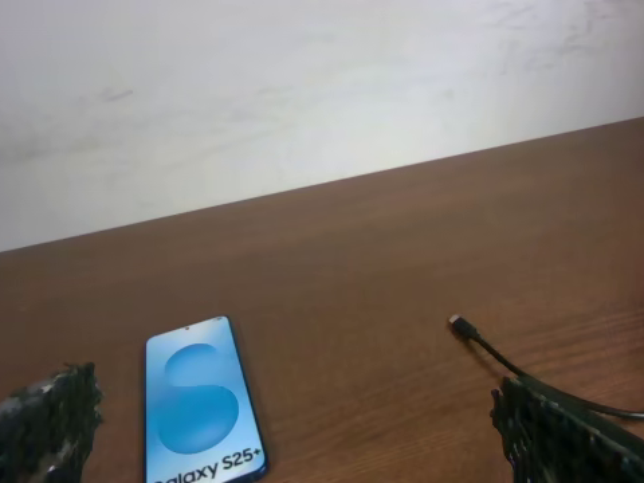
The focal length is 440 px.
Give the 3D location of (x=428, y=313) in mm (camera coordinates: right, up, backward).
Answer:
(92, -62, -380)

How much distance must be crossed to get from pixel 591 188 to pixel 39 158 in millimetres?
695

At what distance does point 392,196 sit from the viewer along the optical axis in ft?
1.946

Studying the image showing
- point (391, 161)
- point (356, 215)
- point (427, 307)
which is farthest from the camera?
point (391, 161)

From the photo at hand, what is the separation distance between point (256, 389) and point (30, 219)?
0.440 m

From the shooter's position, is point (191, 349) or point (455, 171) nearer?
point (191, 349)

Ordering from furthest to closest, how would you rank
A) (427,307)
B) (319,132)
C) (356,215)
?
(319,132)
(356,215)
(427,307)

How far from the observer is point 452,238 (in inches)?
19.06

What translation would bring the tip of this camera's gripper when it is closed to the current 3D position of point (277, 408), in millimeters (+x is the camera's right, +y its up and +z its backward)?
(-27, -85, -212)

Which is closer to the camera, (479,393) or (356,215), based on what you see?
(479,393)

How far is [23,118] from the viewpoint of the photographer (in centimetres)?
50.9

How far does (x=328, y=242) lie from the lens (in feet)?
1.660

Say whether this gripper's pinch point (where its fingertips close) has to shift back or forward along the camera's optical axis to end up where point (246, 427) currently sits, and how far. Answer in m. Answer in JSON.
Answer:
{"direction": "forward", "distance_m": 0.191}

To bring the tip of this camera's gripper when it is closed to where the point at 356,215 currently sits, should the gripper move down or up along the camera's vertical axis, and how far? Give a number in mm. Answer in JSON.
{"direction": "up", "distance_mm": 67}

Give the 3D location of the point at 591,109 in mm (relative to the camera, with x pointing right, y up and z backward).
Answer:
(446, 219, -734)

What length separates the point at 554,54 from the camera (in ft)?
2.200

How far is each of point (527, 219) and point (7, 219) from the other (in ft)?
2.138

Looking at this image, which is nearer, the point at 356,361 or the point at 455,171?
the point at 356,361

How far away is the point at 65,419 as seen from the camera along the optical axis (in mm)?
87

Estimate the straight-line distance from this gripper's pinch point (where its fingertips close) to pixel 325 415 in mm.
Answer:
220

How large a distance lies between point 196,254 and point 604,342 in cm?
40.7

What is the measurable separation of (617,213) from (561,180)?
0.341ft

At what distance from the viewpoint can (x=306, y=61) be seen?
57.5 cm

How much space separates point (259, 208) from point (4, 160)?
1.061 ft

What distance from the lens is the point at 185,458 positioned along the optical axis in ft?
0.891

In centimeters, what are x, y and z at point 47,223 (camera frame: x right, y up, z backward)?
(-37.2, 2.4, -57.3)

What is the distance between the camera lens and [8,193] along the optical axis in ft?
1.780
